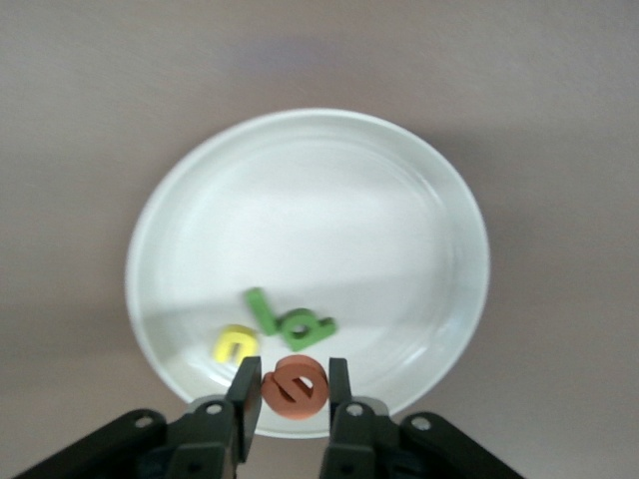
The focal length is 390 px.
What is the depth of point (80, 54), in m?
0.19
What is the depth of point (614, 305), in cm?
27.4
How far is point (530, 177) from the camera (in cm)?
23.6
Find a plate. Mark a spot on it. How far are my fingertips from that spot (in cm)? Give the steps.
Where the fingertips would meet: pixel (296, 381), depth ≈ 16.4 cm
Plate: pixel (329, 210), depth ≈ 22.1 cm
Ahead = object depth - fingertip depth = 22.1 - 16.4 = 5.7 cm
Right of the fingertips ≈ 1.5 cm
Down from the fingertips ≈ -7.7 cm
Total distance = √(ahead² + right² + down²) = √(5.7² + 1.5² + (-7.7)²) = 9.7 cm
